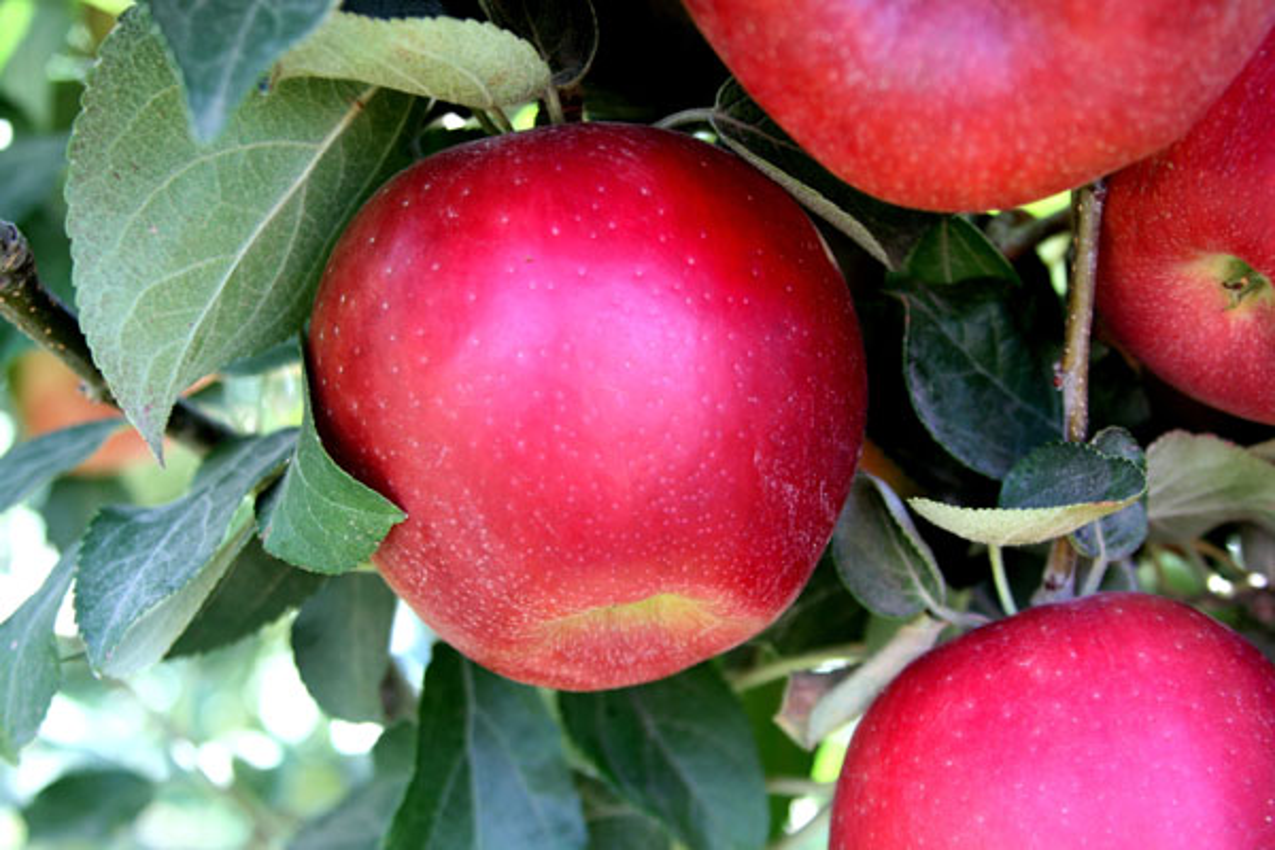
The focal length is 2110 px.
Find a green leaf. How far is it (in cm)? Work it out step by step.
Location: (423, 58)
Edges: (292, 49), (549, 73)
Size in pixels = sqrt((549 - 292)^2 + (73 - 49)^2) = 258 px
Real size ≈ 3.8 cm
Distance = focal length * real size / size in pixels = 2110 * 3.8 / 258 = 31.1 cm
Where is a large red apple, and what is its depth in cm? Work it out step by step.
Location: (591, 396)
Edges: (464, 145), (719, 651)
Size in pixels = sqrt((719 - 464)^2 + (651 - 145)^2) = 567 px
Real size ≈ 8.4 cm
Distance = focal length * real size / size in pixels = 2110 * 8.4 / 567 = 31.3 cm
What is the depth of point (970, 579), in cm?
39.1
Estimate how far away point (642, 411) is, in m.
0.305
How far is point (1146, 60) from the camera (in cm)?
27.1
